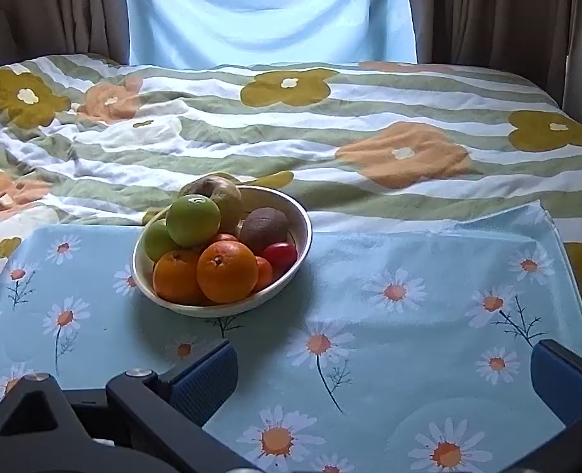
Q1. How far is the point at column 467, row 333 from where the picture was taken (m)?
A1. I'd estimate 0.407m.

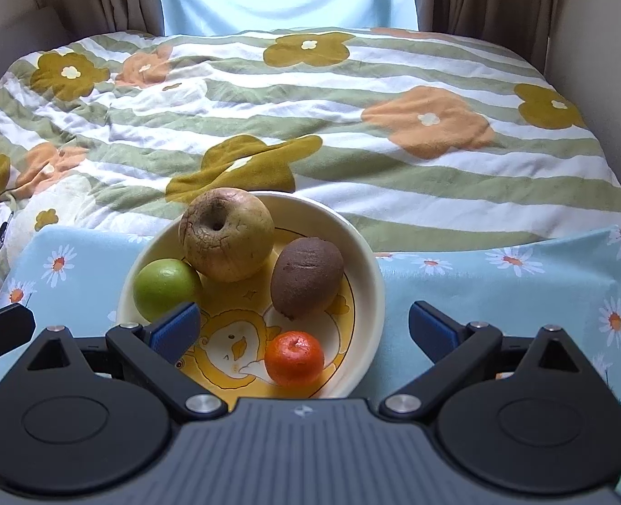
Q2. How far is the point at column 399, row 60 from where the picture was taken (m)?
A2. I'd estimate 0.807m.

